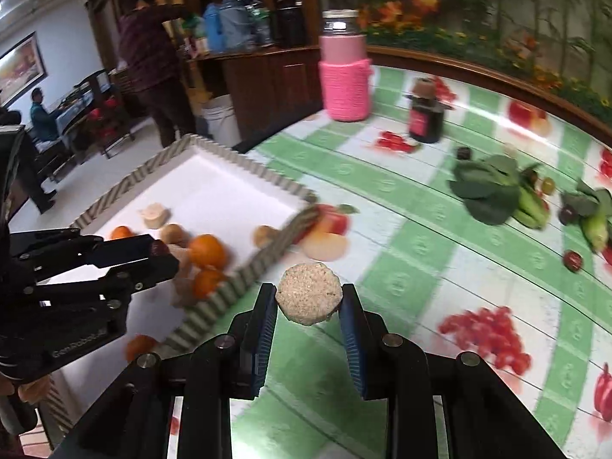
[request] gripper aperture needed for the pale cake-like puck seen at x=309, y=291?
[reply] 0.029 meters
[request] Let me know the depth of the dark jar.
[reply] 0.319 meters
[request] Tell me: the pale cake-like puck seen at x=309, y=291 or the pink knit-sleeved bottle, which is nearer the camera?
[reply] The pale cake-like puck
